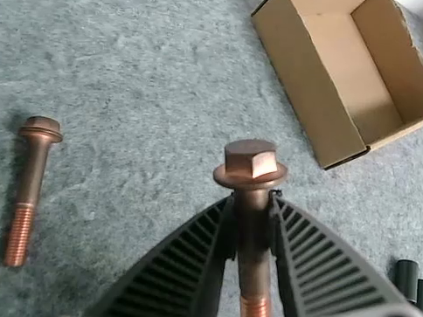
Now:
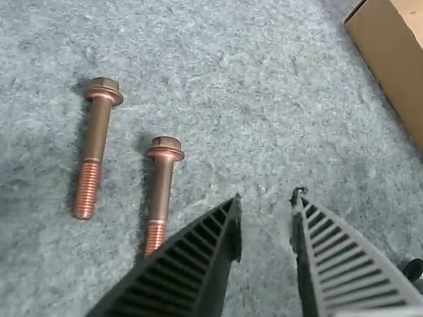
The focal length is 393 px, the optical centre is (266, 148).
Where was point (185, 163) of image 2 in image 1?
[65, 145]
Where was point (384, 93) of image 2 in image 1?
[283, 89]
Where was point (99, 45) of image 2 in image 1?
out of view
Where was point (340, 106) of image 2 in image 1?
[238, 97]
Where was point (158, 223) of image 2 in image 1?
[27, 206]
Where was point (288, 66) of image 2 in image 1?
[188, 54]
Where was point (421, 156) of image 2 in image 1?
[312, 151]
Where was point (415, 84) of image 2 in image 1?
[309, 83]
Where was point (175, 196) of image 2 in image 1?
[50, 179]
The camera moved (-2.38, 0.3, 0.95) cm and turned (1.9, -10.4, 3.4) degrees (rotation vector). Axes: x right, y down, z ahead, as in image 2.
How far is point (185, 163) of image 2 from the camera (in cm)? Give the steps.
Match in image 1: (65, 145)
Lens distortion: small
With the camera's turn undone = (65, 145) rotated by (-1.9, 10.4, -3.4) degrees = (149, 167)
Parallax in x = 149 − 185 = -36 px
Pixels from centre = 149 − 266 = -117 px
Depth = (focal length × move right − pixels from centre × move ahead) / parallax = (393 × (-2.38) − (-117) × 0.95) / (-36) = (-935.34 − (-111.15)) / (-36) = -824.19 / (-36) = 22.9 cm
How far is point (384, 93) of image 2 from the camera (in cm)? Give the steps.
Match in image 1: (283, 89)
Lens distortion: small
With the camera's turn undone = (283, 89) rotated by (-1.9, 10.4, -3.4) degrees = (352, 98)
Parallax in x = 352 − 384 = -32 px
Pixels from centre = 352 − 266 = 86 px
Depth = (focal length × move right − pixels from centre × move ahead) / parallax = (393 × (-2.38) − 86 × 0.95) / (-32) = (-935.34 − 81.7) / (-32) = -1017.04 / (-32) = 31.8 cm
